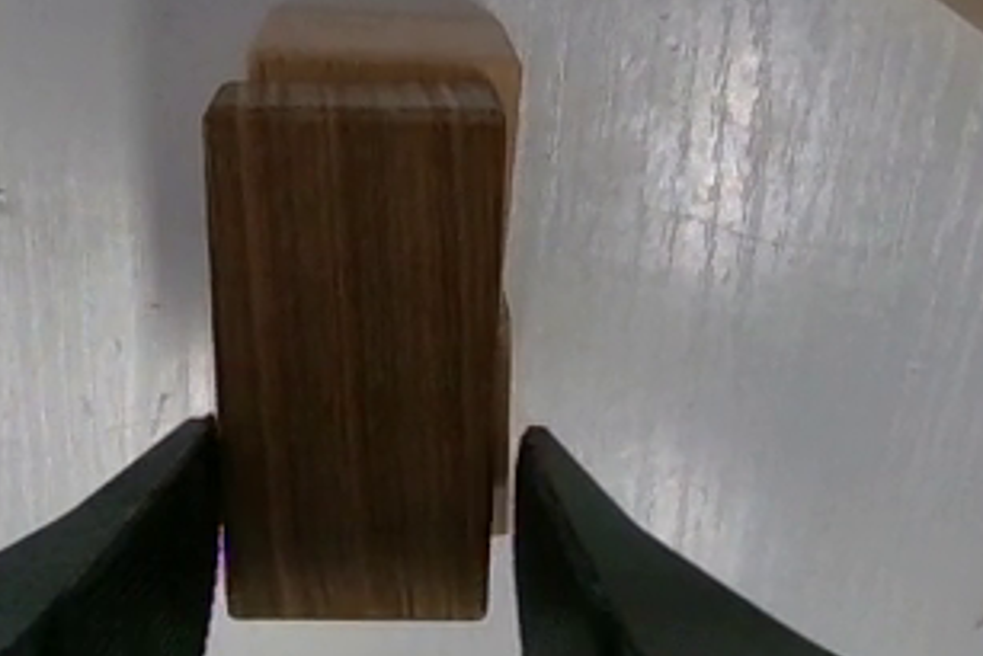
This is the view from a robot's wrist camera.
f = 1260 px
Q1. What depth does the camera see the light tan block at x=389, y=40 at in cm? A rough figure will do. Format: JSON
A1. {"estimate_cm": 14}

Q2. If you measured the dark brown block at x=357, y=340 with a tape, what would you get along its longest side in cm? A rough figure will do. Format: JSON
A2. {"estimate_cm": 6}

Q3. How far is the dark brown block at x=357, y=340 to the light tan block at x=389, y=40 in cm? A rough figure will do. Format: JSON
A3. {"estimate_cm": 4}

